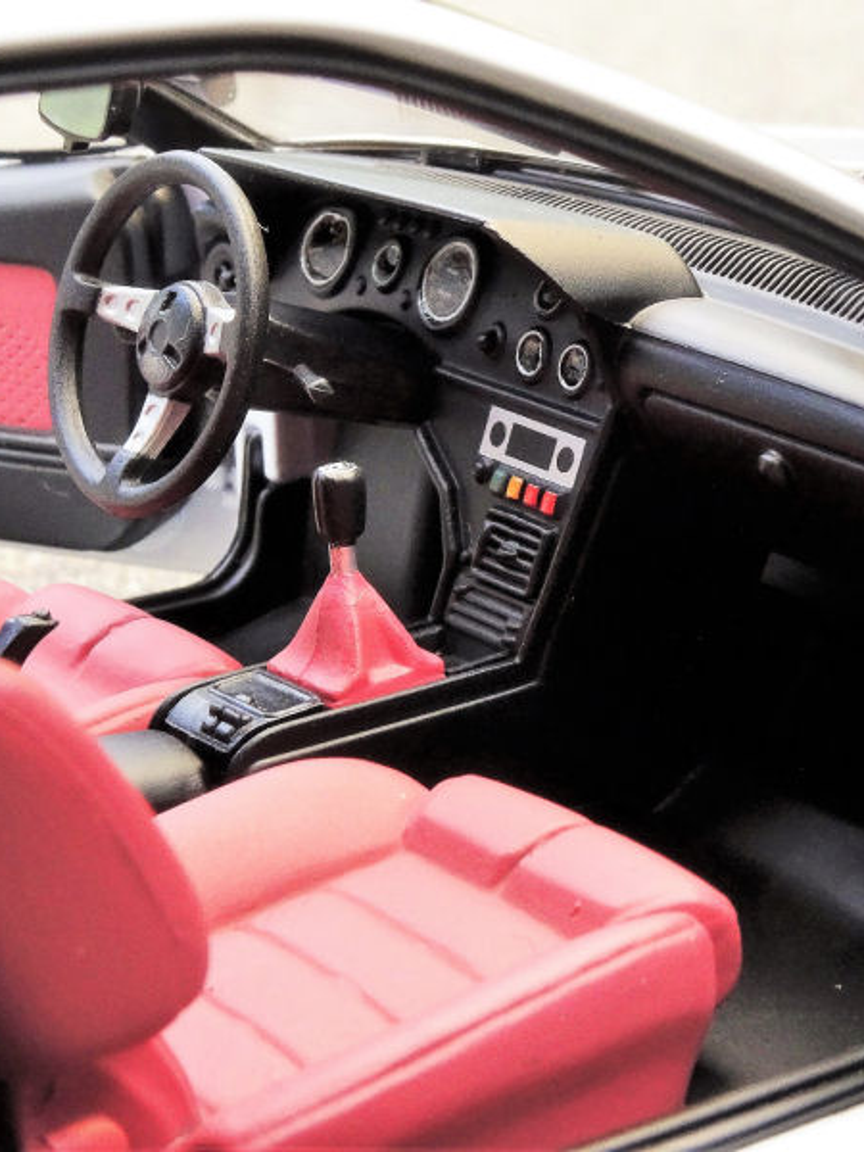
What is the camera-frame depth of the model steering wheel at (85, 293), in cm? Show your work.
Edge pixels: (194, 151), (119, 517)
Real size across the line of sight ≈ 2.0 cm
Size in pixels = √((194 − 119)² + (517 − 151)²) = 374 px
Focal length ≈ 3100 px
Depth = focal length × real size ÷ size in pixels = 3100 × 2.0 ÷ 374 = 16.6 cm
